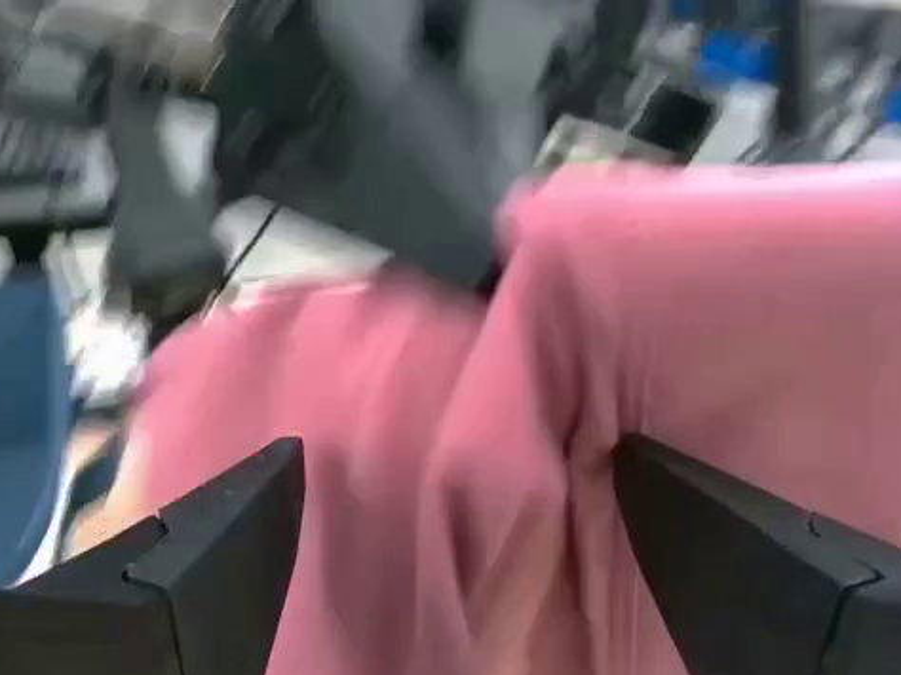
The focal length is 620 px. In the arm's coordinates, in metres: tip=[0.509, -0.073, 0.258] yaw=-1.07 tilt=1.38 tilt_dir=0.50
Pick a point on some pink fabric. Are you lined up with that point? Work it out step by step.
Pink fabric: pixel (550, 419)
Going straight down, the gripper lands at: (457, 455)
Gap right in the image ≈ 0.013 m
Gap up in the image ≈ -0.008 m (as if seen from straight overhead; perspective puts the point's pixel above the landing spot)
Image right, in the arm's axes = (cos(yaw), sin(yaw)) = (cos(-1.07), sin(-1.07)) = (0.480, -0.877)
Image up, in the arm's axes = (-sin(yaw), cos(yaw)) = (0.877, 0.480)
Move = gap right × image right + gap up × image up = 0.013 × (0.480, -0.877) + (-0.008) × (0.877, 0.480) = (-0.001, -0.015) m
Target = tip + move = (0.509, -0.073) + (-0.001, -0.015) = (0.508, -0.088) m
Length of the move = √((-0.001)² + (-0.015)²) = 0.015 m
Lined up (within 0.02 m)? 0.015 < 0.02, so yes
